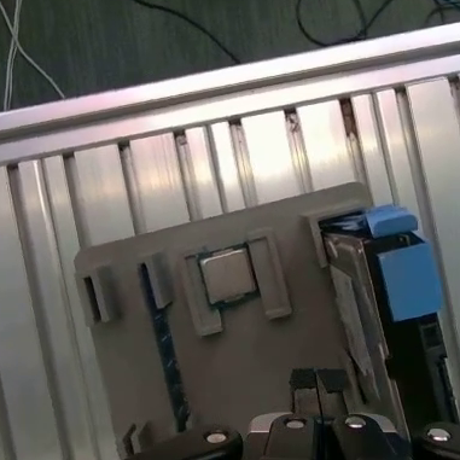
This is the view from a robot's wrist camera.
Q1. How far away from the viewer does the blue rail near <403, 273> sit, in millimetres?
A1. Close to 179 millimetres.

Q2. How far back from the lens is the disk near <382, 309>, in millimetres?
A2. It's about 182 millimetres away.

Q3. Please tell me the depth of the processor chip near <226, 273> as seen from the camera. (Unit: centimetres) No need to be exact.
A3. Roughly 32 centimetres from the viewpoint.

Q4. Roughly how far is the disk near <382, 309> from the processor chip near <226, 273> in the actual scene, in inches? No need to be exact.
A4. ~6 inches

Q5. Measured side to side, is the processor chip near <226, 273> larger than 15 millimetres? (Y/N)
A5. Y.

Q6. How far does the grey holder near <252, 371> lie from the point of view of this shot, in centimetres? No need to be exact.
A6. The grey holder near <252, 371> sits about 33 centimetres away.

